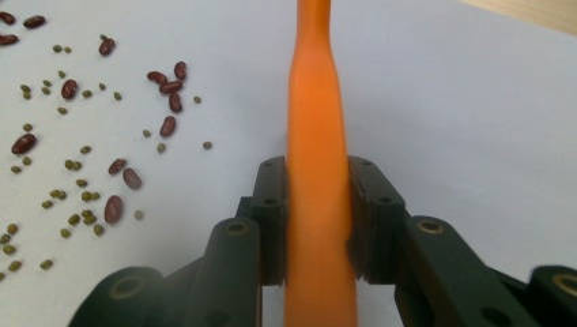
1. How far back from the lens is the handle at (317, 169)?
3.4 in
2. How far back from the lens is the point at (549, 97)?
8.3 in
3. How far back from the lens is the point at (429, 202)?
6.8 in
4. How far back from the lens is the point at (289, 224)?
3.3 in
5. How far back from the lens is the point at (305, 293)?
3.0 in
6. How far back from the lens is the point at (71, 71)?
8.5 in
